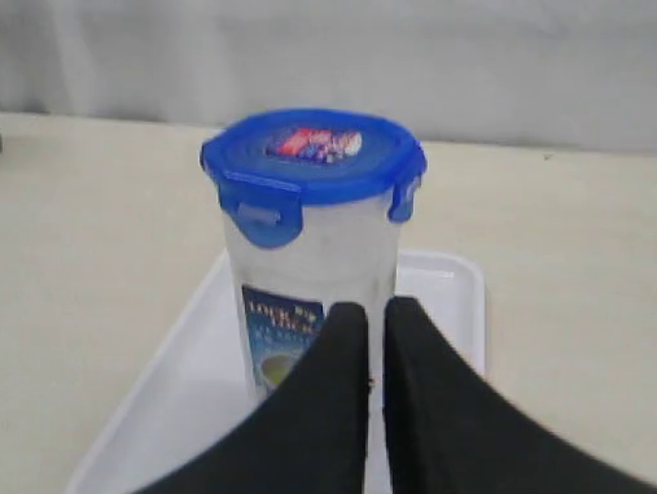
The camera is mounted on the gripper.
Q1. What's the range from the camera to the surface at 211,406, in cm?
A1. 38.0

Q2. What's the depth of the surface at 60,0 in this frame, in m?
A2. 0.704

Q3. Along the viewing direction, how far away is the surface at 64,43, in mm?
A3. 734

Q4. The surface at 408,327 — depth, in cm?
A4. 10.2

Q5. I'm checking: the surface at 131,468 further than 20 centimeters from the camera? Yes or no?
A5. yes

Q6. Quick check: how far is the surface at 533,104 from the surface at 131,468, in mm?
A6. 531

